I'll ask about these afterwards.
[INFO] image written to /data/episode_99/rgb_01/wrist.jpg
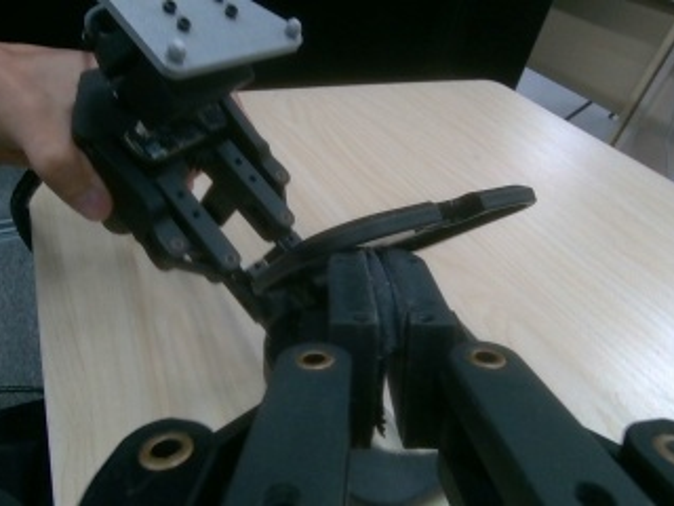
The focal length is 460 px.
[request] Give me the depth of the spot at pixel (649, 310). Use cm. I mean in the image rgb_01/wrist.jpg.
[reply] About 32.5 cm
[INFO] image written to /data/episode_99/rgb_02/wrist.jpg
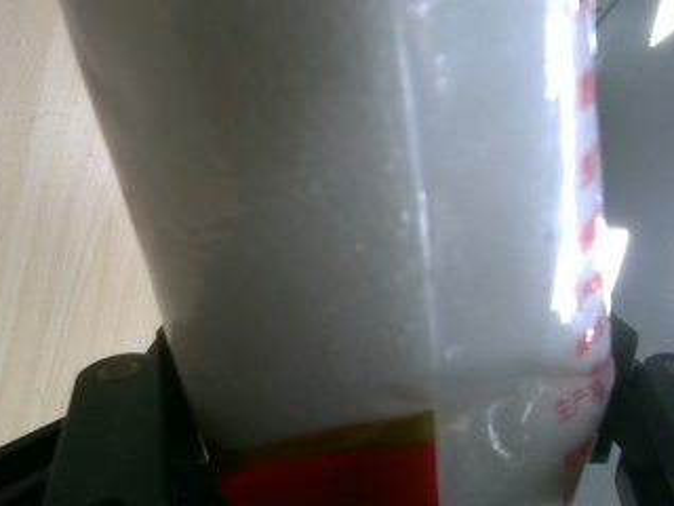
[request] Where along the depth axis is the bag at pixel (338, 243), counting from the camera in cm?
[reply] About 5.9 cm
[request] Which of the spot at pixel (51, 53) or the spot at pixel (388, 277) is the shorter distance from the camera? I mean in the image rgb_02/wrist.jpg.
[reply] The spot at pixel (388, 277)
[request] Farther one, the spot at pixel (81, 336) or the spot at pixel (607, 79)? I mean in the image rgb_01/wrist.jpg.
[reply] The spot at pixel (607, 79)
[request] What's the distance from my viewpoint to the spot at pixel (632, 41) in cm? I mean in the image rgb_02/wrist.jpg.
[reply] About 255.3 cm
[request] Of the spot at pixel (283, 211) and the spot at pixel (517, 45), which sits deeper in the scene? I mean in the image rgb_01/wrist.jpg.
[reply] The spot at pixel (517, 45)
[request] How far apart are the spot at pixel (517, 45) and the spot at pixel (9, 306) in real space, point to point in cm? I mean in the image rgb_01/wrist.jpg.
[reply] About 130.7 cm
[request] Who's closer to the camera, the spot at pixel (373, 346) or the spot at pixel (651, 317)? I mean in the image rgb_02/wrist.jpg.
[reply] The spot at pixel (373, 346)
